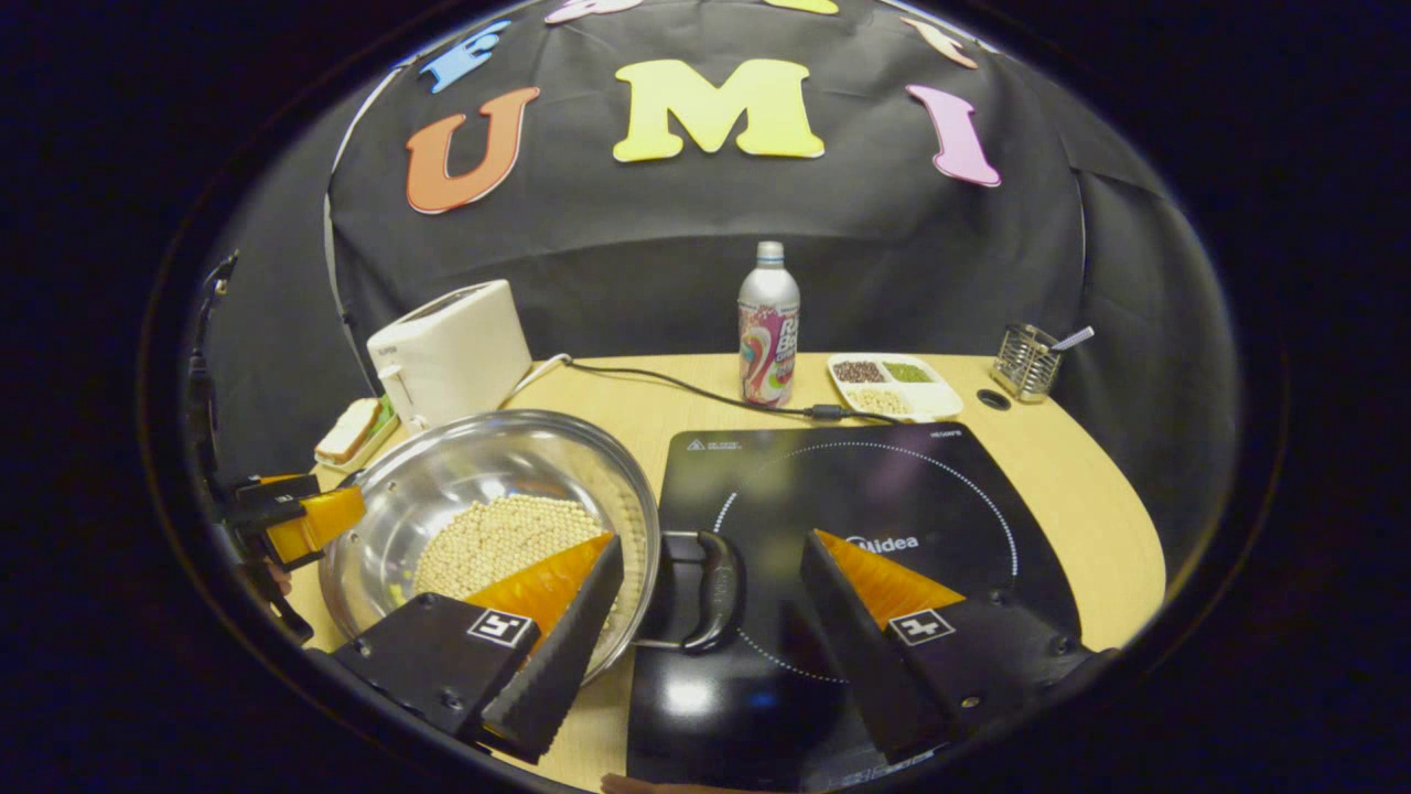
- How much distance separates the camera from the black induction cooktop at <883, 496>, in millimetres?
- 216 millimetres.
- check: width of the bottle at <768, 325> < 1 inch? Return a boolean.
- False
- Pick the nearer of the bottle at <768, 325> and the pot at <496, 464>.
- The pot.
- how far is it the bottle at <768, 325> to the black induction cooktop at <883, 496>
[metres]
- 0.218 metres.
